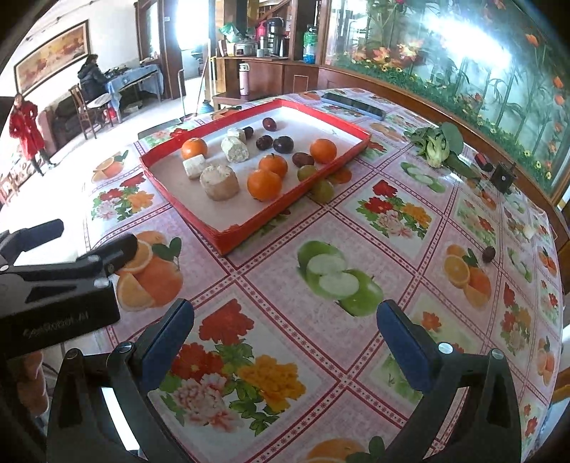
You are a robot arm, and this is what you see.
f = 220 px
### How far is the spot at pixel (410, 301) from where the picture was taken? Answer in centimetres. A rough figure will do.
approximately 17 centimetres

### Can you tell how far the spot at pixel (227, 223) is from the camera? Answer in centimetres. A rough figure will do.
approximately 21 centimetres

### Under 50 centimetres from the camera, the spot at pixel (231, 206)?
yep

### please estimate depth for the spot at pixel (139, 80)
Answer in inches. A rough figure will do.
approximately 85 inches

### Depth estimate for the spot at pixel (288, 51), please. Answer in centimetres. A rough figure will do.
approximately 123 centimetres

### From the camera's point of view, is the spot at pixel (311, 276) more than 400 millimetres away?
nope

